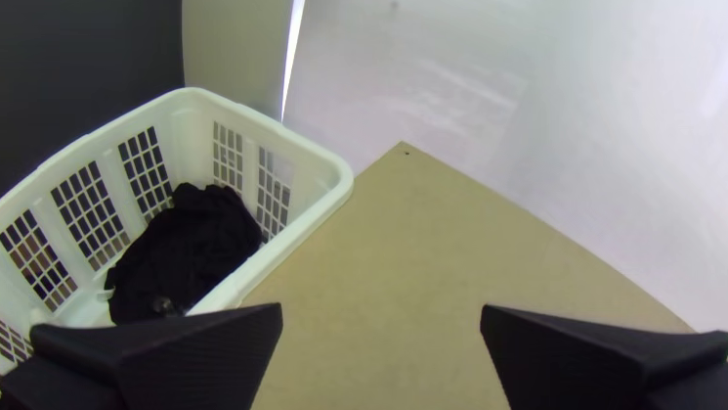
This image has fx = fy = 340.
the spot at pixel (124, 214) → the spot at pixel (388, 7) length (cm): 62
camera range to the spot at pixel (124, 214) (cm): 51
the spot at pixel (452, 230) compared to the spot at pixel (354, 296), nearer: spot at pixel (354, 296)
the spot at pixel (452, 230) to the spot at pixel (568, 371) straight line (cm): 36
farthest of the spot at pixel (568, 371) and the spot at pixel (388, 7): spot at pixel (388, 7)
